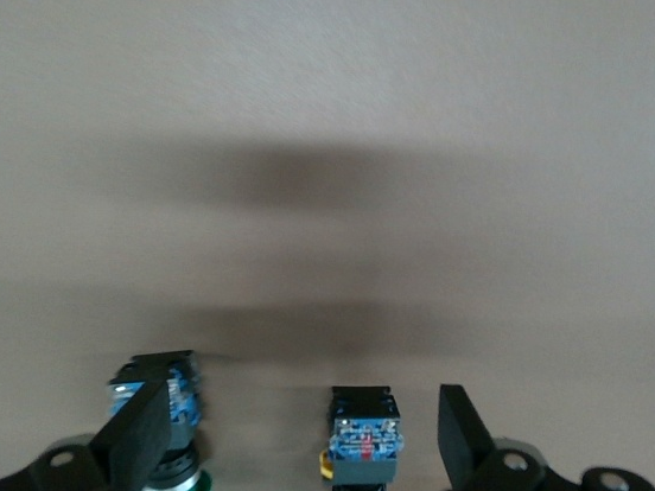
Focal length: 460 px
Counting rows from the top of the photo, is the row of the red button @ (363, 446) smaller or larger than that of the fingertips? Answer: larger
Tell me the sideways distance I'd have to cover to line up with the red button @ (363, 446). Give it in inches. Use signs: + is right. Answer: 0.9
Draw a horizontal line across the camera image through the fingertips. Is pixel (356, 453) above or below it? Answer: below
